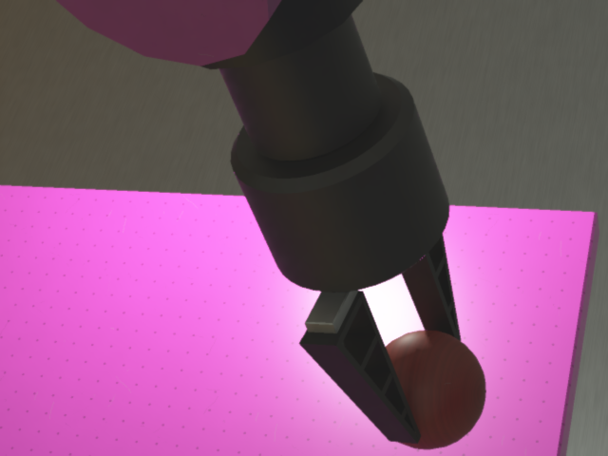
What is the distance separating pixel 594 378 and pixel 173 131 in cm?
79.6

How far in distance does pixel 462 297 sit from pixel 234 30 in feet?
2.07

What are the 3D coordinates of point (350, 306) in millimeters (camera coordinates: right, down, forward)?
(19, 33, 614)

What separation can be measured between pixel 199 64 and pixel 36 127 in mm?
1859

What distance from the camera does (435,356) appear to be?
0.68 metres

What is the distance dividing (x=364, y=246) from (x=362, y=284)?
0.065ft

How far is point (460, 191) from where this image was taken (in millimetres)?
2065

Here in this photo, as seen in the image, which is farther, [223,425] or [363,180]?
[223,425]

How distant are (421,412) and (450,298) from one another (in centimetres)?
6.3

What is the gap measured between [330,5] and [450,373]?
0.21 meters

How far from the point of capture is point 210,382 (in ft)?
3.64

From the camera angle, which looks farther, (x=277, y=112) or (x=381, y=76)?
(x=381, y=76)

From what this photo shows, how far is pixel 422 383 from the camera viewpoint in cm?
67.0

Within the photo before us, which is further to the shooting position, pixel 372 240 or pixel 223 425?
pixel 223 425

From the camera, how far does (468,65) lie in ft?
7.29

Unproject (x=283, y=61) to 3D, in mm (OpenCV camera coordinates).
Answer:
(-8, -63, 551)

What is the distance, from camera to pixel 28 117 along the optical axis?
2366 mm

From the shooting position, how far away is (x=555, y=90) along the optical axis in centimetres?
214.8

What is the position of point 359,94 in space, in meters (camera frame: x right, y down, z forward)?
(0.022, -0.052, 0.574)

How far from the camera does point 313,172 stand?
576 mm

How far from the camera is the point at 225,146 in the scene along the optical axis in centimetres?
222.4

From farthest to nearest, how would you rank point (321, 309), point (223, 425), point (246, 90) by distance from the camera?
point (223, 425)
point (321, 309)
point (246, 90)

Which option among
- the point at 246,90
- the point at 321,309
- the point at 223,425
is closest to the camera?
the point at 246,90
